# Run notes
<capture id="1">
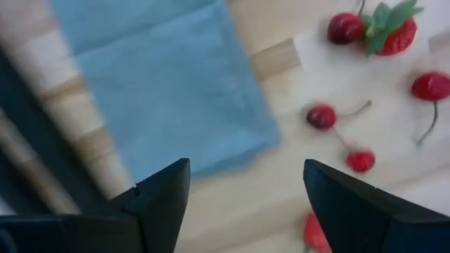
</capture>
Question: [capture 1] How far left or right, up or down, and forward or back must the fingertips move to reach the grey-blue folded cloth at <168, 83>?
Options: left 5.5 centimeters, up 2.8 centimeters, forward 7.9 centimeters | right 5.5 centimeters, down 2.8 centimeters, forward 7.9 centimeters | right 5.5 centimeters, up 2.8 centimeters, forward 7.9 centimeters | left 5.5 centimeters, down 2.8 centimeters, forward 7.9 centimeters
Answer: left 5.5 centimeters, up 2.8 centimeters, forward 7.9 centimeters

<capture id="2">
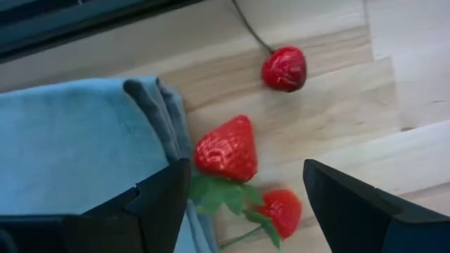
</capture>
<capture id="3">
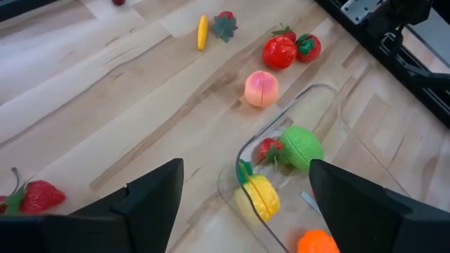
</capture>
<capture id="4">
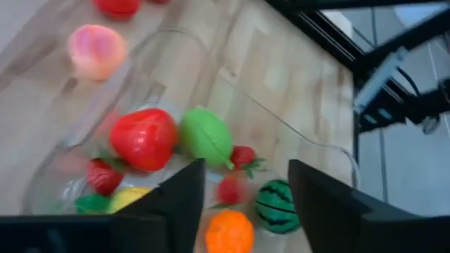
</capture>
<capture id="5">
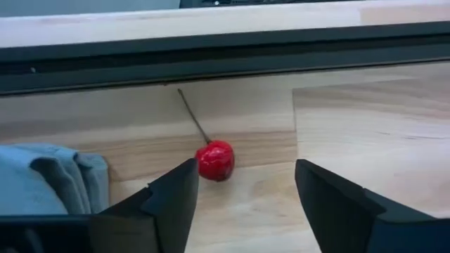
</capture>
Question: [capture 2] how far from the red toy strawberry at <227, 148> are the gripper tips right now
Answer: 1.4 centimeters

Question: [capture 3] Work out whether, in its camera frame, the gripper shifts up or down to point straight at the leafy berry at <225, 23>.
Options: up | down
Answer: up

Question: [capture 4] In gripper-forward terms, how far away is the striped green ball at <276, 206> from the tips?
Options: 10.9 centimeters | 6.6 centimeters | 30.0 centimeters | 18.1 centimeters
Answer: 10.9 centimeters

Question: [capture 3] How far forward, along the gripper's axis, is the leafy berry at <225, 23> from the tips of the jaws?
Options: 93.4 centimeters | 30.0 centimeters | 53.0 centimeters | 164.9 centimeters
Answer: 30.0 centimeters

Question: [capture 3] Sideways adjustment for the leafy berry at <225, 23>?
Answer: Left 1.4 centimeters

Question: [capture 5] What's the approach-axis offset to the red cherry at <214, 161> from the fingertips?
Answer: 0.7 centimeters

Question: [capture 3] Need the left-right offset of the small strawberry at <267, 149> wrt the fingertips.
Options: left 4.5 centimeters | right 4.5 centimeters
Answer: right 4.5 centimeters

